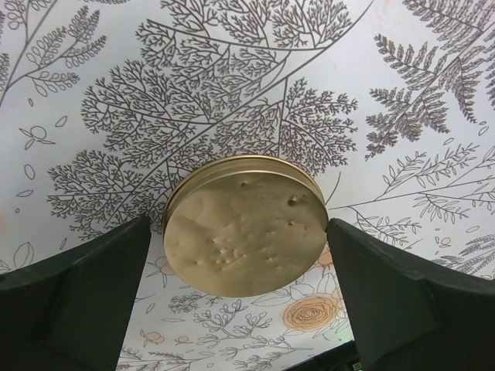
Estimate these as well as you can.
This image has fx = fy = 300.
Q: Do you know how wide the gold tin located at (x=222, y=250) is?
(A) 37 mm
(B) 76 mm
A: (B) 76 mm
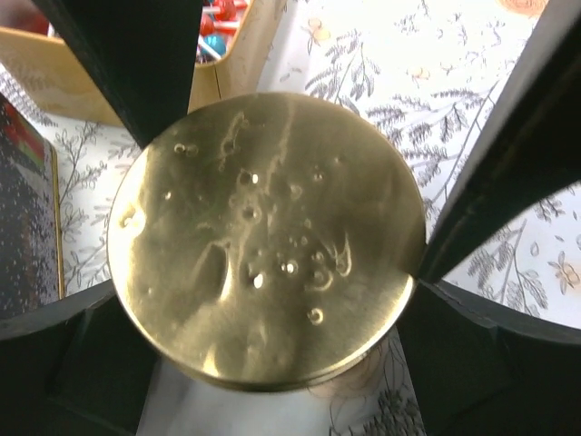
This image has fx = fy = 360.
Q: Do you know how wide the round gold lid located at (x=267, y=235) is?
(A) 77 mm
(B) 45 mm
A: (A) 77 mm
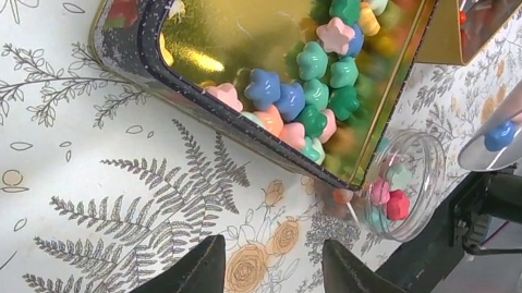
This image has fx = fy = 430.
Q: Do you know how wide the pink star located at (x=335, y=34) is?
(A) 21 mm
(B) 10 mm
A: (A) 21 mm
